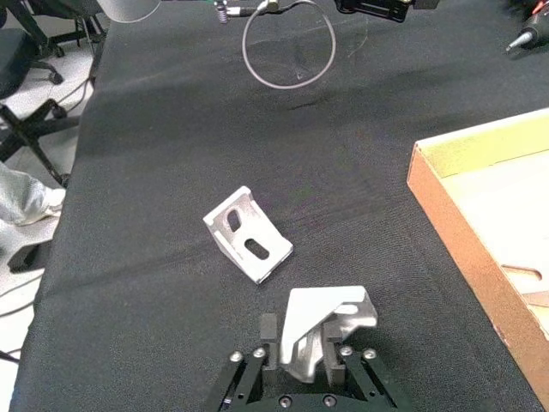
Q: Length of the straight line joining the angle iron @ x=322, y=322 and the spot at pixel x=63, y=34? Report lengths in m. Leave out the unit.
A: 2.849
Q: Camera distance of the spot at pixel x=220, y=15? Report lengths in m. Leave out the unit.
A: 0.317
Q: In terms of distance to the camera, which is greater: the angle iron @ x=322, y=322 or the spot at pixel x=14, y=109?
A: spot at pixel x=14, y=109
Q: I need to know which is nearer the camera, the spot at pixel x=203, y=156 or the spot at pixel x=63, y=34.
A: spot at pixel x=203, y=156
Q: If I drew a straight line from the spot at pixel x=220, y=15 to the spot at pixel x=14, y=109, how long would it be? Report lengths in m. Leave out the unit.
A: 2.126
